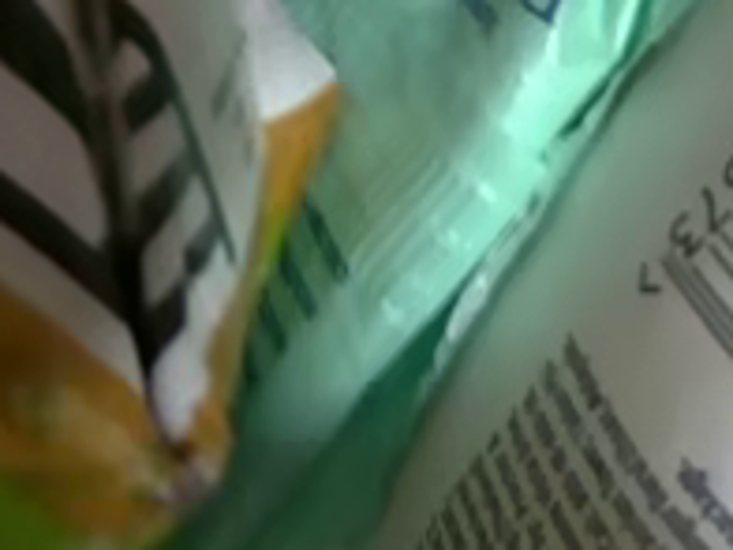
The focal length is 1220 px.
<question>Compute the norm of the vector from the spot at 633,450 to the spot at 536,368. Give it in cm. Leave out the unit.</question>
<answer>0.9</answer>
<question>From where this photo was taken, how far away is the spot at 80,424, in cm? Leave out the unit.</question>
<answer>4.9</answer>
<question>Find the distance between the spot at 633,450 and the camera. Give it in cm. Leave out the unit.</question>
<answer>6.5</answer>
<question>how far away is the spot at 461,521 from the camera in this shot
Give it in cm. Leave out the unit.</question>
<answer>7.5</answer>
